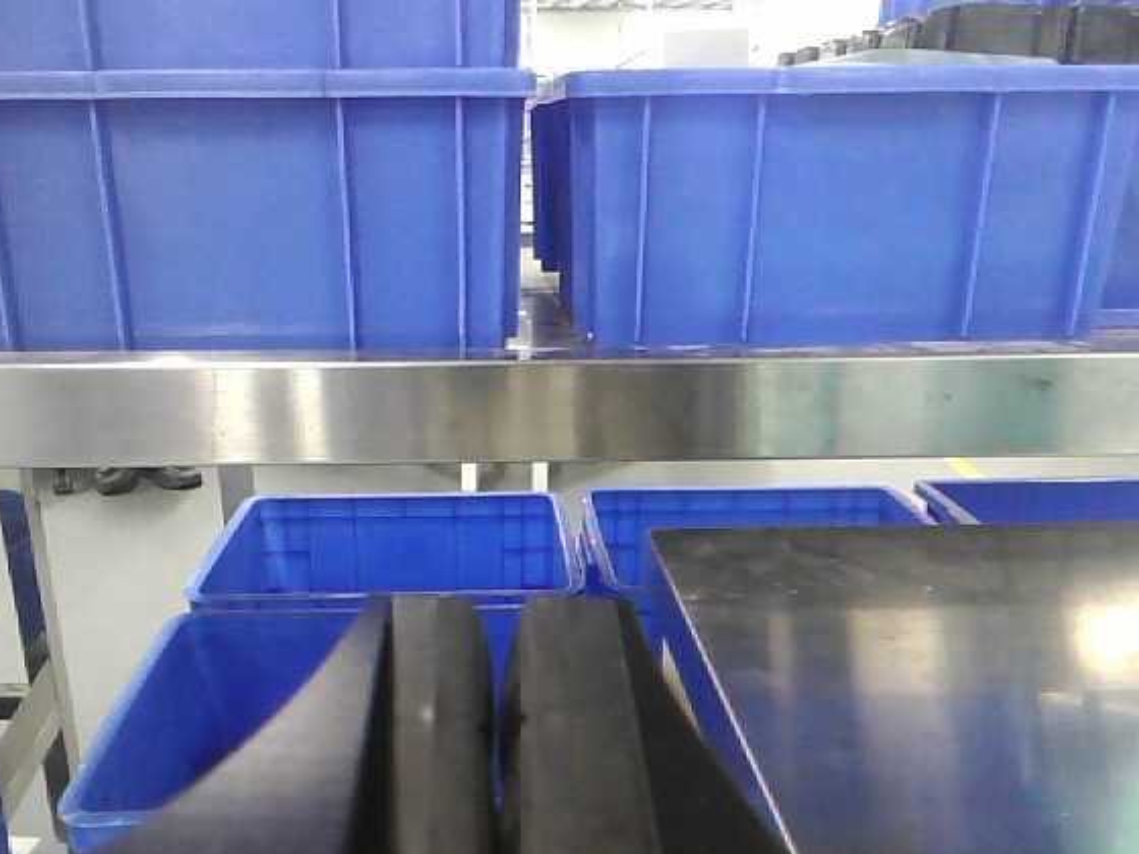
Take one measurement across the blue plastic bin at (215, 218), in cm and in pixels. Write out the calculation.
Real span ~ 15.3 cm
Edge pixels: (215, 72), (215, 346)
Apparent span = 346 - 72 = 274 px
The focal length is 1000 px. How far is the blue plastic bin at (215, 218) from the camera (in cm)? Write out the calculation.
Depth = focal length * real span / apparent span = 1000 * 15.3 / 274 = 55.8 cm
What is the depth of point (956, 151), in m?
0.58
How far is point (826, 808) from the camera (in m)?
0.36
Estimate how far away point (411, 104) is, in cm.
55.8
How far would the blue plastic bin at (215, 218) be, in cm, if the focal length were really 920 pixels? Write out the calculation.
Depth = focal length * real span / apparent span = 920 * 15.3 / 274 = 51.4 cm
